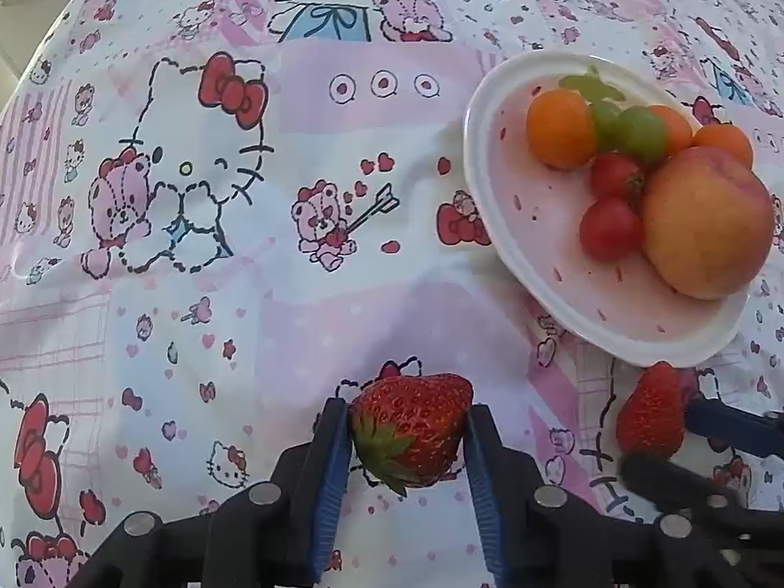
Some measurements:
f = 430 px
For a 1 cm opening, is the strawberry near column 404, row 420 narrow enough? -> no
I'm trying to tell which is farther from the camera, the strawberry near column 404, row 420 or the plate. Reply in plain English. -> The plate is the farther one.
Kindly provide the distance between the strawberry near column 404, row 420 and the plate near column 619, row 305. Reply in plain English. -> approx 14.8 cm
